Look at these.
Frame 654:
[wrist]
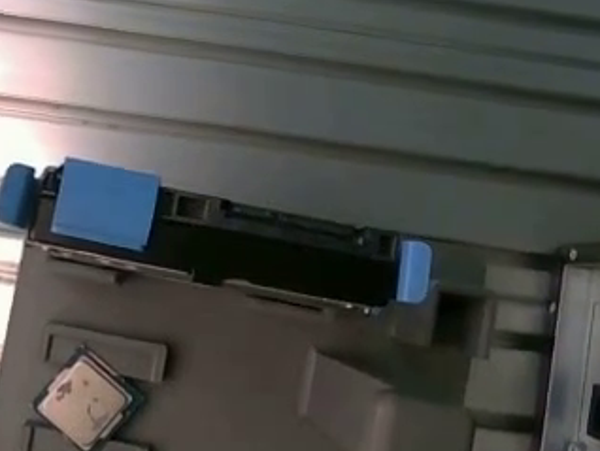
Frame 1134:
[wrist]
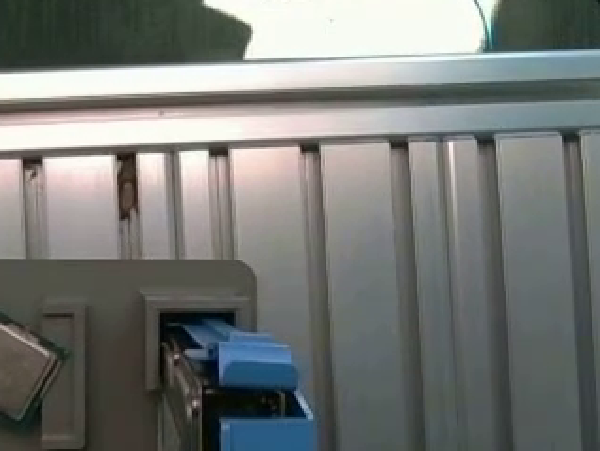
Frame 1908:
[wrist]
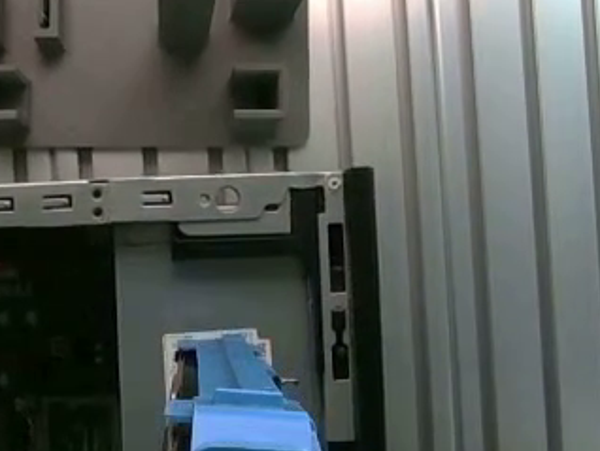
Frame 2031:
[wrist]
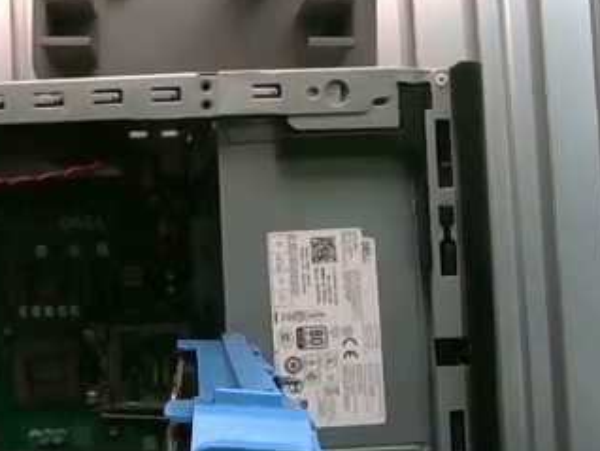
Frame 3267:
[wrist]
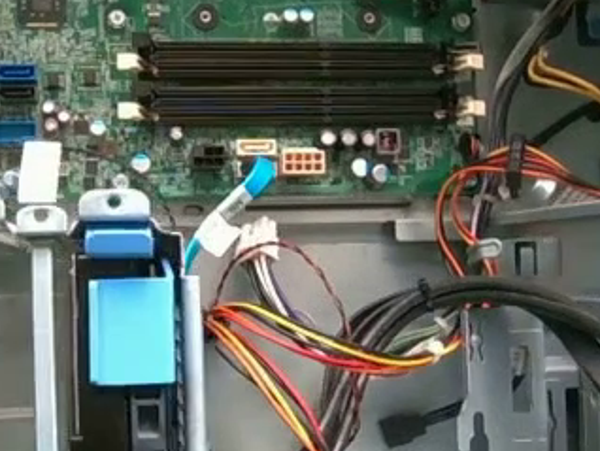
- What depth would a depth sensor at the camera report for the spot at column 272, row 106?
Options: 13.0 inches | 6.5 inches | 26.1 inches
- 13.0 inches
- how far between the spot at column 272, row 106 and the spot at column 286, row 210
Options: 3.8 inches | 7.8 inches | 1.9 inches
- 1.9 inches
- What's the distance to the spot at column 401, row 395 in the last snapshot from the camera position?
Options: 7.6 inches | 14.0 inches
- 14.0 inches
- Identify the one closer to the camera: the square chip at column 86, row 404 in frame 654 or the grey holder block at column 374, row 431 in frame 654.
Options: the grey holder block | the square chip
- the grey holder block
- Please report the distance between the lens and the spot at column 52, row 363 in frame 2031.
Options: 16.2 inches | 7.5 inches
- 16.2 inches
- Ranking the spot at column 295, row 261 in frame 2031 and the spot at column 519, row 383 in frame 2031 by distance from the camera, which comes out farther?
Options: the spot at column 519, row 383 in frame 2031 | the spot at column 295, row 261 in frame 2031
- the spot at column 519, row 383 in frame 2031
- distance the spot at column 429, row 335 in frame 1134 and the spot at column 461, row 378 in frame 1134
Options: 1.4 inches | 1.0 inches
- 1.0 inches
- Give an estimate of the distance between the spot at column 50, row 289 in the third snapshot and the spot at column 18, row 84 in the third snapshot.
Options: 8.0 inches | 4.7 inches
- 4.7 inches
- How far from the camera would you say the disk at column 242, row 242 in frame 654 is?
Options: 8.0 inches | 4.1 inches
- 8.0 inches
